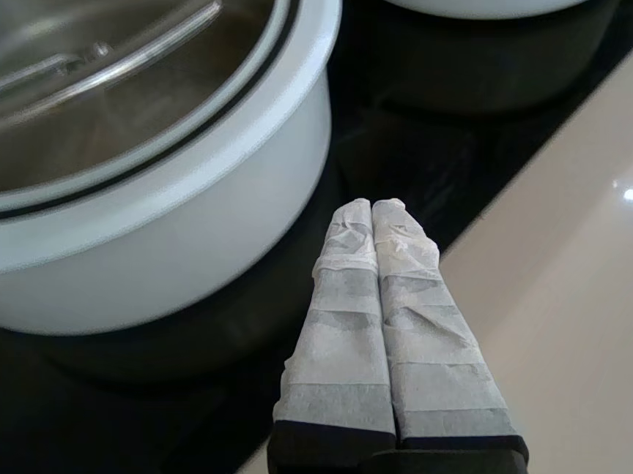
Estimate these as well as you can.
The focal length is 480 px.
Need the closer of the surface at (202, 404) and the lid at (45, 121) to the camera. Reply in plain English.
For the surface at (202, 404) versus the lid at (45, 121), closer to the camera is the surface at (202, 404).
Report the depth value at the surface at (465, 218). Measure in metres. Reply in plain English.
From where the picture was taken, the surface at (465, 218) is about 0.329 m away.
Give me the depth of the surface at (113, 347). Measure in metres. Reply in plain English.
The range from the camera to the surface at (113, 347) is 0.299 m.
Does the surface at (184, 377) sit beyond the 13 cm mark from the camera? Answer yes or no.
Yes
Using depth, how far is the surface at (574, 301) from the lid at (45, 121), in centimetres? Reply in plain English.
The vector from the surface at (574, 301) to the lid at (45, 121) has a length of 40.7 cm.
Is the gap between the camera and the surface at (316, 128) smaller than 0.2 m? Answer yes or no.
No
